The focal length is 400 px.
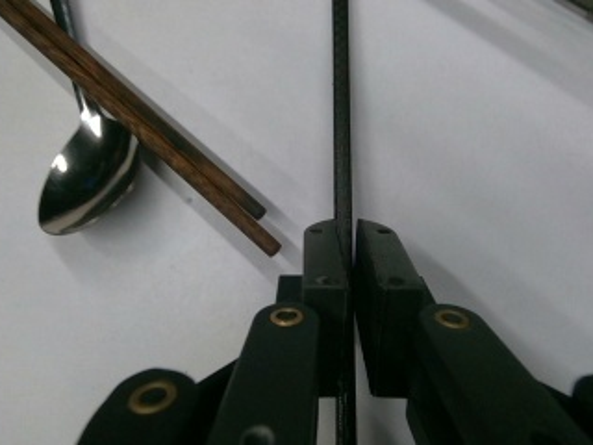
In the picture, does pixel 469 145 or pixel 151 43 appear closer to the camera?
pixel 469 145

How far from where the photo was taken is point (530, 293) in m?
0.11

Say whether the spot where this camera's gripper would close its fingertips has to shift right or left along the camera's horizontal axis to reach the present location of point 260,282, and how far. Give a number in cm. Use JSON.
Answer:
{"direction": "left", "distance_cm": 2.2}

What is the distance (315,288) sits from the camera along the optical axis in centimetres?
7.4

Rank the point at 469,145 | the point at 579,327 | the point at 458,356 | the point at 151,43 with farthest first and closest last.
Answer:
the point at 151,43 → the point at 469,145 → the point at 579,327 → the point at 458,356

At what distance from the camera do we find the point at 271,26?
0.15 metres

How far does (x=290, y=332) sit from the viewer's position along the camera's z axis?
0.213 ft

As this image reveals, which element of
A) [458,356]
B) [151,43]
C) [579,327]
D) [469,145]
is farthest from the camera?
[151,43]

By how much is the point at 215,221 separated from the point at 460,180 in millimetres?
77

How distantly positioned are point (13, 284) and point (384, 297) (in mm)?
120

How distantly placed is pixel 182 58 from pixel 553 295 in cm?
14.5

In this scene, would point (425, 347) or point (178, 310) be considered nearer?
point (425, 347)

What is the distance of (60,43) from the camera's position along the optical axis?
5.94 inches

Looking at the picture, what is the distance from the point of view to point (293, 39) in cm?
14.7

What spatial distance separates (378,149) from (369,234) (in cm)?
4.8

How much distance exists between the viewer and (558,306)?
4.22 inches

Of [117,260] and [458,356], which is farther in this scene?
[117,260]

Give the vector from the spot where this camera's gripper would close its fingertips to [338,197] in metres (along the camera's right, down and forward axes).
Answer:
(0.002, -0.014, 0.011)

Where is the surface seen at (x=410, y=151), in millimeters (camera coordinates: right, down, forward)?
(36, -23, 127)

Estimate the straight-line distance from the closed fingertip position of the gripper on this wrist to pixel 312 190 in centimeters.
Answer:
2.3

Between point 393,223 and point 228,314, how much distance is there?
5.6 cm

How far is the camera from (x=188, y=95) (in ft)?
0.47

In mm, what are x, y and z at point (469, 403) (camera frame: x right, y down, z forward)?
(22, 23, 50)

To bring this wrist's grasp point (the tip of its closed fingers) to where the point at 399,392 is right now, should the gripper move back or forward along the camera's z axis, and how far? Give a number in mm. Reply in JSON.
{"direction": "back", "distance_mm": 37}

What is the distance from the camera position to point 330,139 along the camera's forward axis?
132mm

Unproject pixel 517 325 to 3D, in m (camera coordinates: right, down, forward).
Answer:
(0.060, 0.028, 0.107)

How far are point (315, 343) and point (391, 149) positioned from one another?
83mm
